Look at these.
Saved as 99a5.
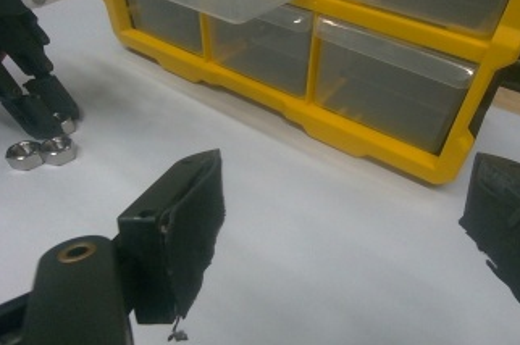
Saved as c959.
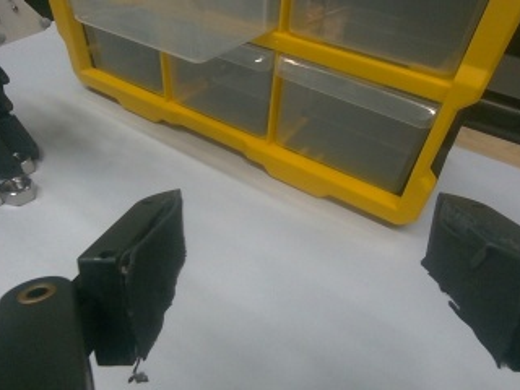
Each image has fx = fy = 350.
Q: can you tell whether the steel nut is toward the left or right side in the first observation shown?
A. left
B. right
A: A
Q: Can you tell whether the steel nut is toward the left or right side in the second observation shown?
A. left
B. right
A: A
